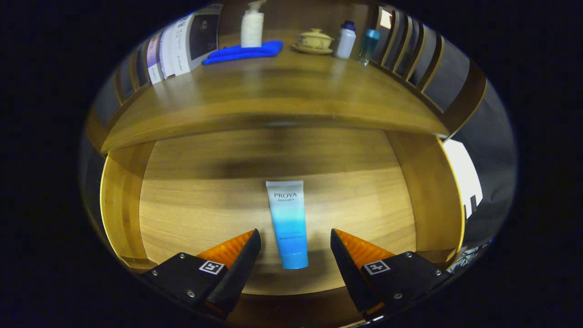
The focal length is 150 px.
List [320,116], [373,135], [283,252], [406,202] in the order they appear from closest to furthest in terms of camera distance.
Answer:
[320,116] → [283,252] → [406,202] → [373,135]

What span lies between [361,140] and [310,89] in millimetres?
174

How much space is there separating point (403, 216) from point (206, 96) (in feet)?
1.070

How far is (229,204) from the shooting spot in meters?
0.178

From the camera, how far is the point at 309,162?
0.221 metres

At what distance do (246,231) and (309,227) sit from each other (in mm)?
79

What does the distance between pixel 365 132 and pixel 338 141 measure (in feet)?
0.248

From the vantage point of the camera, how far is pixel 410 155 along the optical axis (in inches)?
8.00

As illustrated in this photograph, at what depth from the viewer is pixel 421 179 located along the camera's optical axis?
17.8cm

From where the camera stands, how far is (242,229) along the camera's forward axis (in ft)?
0.538

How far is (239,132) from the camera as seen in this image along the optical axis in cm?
23.7

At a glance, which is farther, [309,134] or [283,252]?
[309,134]

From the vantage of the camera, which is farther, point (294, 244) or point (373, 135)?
point (373, 135)

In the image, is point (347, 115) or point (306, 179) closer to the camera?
point (347, 115)

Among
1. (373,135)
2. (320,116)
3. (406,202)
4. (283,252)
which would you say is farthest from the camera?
(373,135)

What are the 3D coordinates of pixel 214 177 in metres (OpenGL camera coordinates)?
(-0.116, -0.012, -0.194)

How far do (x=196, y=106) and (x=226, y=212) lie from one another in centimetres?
14.7

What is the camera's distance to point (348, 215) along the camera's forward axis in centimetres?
18.5

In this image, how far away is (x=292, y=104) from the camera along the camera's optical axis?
4.24 inches

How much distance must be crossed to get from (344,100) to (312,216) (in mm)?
158

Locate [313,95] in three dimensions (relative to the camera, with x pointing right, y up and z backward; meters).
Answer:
(0.016, 0.076, -0.117)

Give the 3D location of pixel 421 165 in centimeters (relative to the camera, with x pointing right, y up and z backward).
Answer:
(20.5, 0.9, -17.9)

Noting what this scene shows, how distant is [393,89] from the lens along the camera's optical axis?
16.7 centimetres
